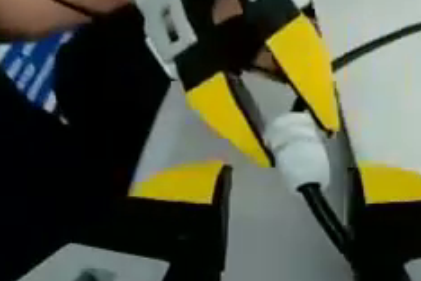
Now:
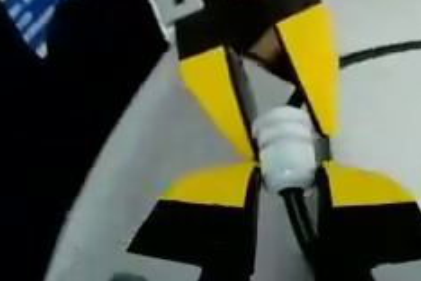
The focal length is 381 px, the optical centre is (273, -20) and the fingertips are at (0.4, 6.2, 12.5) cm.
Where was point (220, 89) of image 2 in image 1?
[227, 110]
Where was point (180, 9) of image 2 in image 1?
[176, 46]
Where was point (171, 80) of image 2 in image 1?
[182, 110]
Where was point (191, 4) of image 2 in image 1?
[185, 39]
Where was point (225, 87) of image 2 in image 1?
[232, 107]
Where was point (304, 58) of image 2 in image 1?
[297, 67]
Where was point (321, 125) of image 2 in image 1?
[323, 123]
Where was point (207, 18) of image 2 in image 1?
[202, 49]
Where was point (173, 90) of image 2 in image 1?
[186, 120]
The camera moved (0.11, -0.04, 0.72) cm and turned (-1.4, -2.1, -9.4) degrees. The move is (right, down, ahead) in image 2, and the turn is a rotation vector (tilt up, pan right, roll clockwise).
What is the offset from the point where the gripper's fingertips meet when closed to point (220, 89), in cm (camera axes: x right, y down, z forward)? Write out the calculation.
Match in image 1: (227, 110)
Lens distortion: small
With the camera's turn undone = (227, 110) rotated by (1.4, 2.1, 9.4) degrees = (222, 91)
Shift in x = 222 - 220 = 2 px, too small to triangulate
Depth by eye ≈ 14.8 cm
Right of the camera ≈ -2.1 cm
Down from the camera ≈ 4.4 cm
From the fingertips = (right, down, depth) - fingertips = (-2.1, 4.4, 14.8) - (0.4, 6.2, 12.5) = (-2.5, -1.8, 2.3) cm
Is that point where the fingertips would close? no
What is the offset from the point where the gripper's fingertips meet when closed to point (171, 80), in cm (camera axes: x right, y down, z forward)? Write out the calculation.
Match in image 1: (182, 110)
Lens distortion: too large to triangulate
Depth by eye ≈ 32.2 cm
Right of the camera ≈ -9.1 cm
Down from the camera ≈ 8.8 cm
From the fingertips = (right, down, depth) - fingertips = (-9.1, 8.8, 32.2) - (0.4, 6.2, 12.5) = (-9.5, 2.6, 19.7) cm
Is that point where the fingertips would close? no
